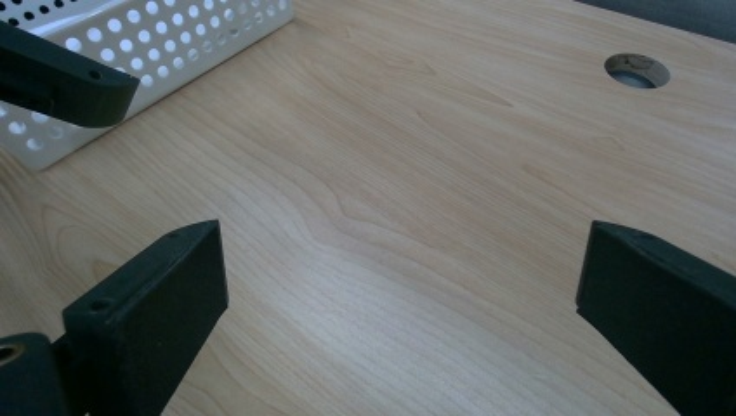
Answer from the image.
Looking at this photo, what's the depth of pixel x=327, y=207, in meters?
0.25 m
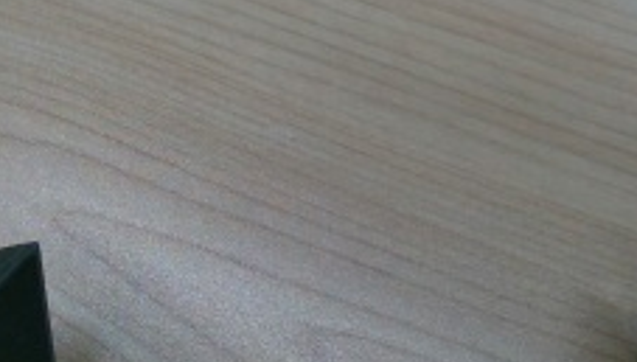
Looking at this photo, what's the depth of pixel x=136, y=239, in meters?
0.10 m
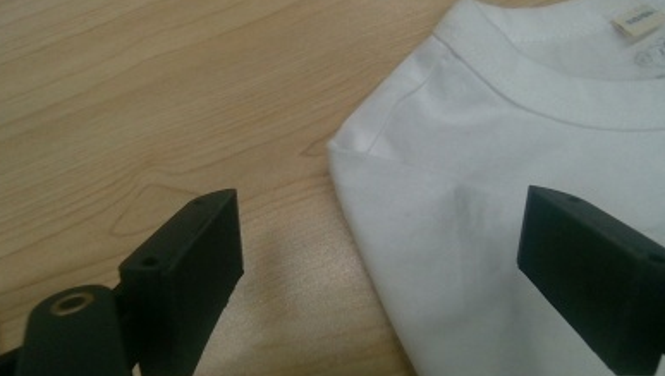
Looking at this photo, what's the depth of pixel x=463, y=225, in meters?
0.12 m
